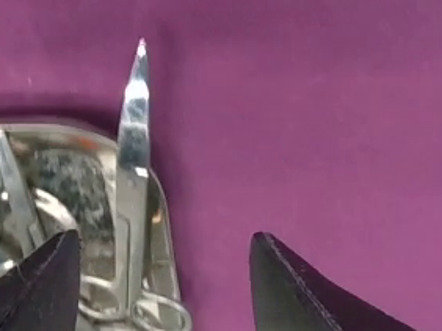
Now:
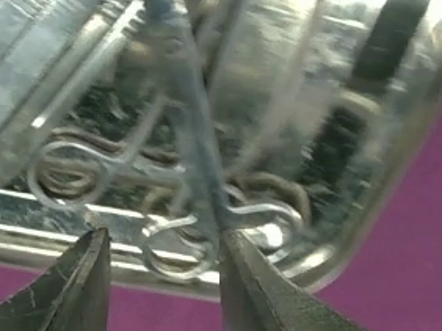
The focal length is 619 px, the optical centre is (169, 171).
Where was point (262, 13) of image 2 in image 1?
hidden
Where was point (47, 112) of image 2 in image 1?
out of view
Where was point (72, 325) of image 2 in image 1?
on the gripper
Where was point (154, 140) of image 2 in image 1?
hidden
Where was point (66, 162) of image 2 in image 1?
out of view
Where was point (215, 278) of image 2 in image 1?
out of view
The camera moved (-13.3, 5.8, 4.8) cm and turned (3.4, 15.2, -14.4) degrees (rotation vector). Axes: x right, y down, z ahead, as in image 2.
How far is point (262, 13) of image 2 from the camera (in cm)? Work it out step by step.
Same point in image 1: hidden, so can't triangulate
Estimated depth ≈ 15.9 cm
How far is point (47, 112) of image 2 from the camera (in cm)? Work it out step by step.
Same point in image 1: out of view, so can't triangulate
Estimated depth ≈ 17.7 cm
